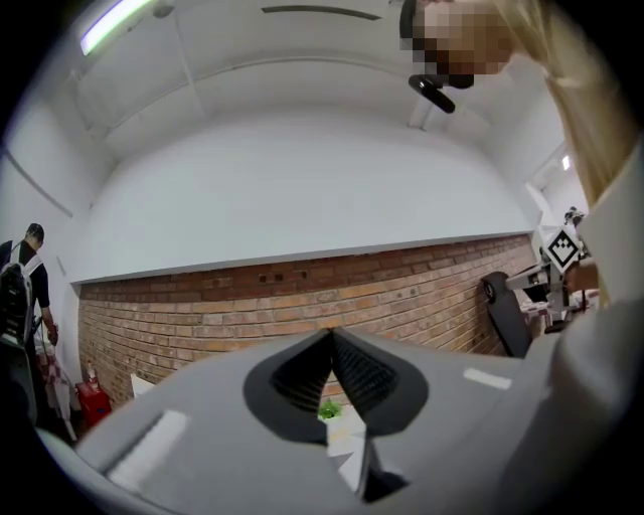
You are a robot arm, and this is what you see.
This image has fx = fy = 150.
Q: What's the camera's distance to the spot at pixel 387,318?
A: ~63.6 cm
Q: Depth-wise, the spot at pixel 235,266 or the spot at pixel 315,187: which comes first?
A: The spot at pixel 235,266
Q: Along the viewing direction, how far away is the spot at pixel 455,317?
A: ~64.4 cm
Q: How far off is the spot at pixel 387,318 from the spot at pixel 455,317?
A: ~44.1 cm
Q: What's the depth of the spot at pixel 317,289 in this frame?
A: ~66.7 cm
